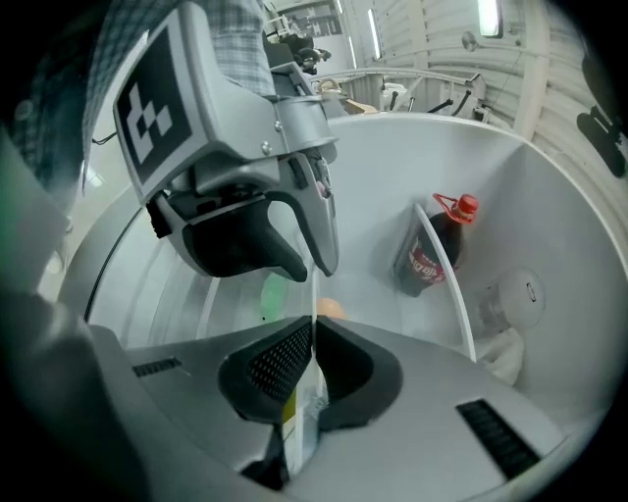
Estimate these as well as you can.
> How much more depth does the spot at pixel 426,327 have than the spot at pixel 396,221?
Around 2.1 inches deeper.
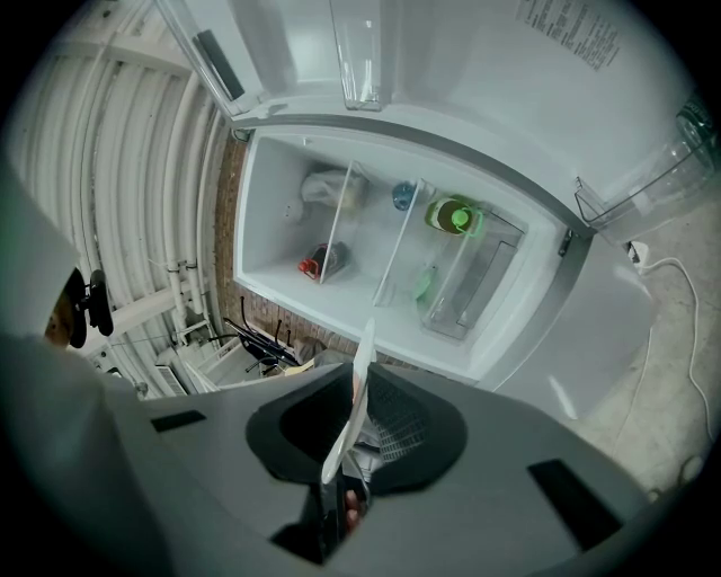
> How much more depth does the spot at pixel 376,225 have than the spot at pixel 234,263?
Around 10.3 inches deeper.
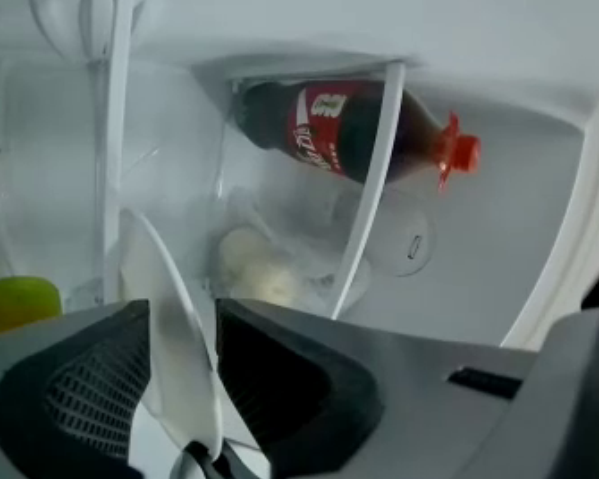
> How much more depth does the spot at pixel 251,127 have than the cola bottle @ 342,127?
Around 4.6 inches deeper.
